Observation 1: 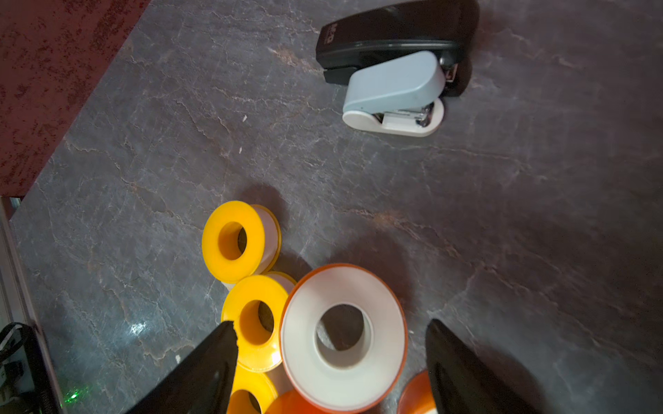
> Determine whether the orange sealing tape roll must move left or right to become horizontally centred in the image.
Right
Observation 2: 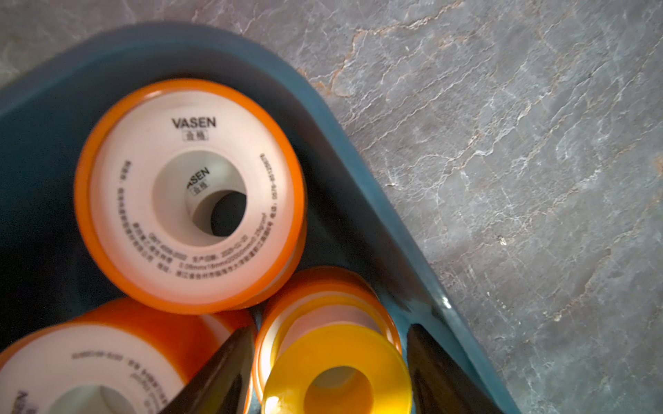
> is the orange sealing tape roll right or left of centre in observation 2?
Left
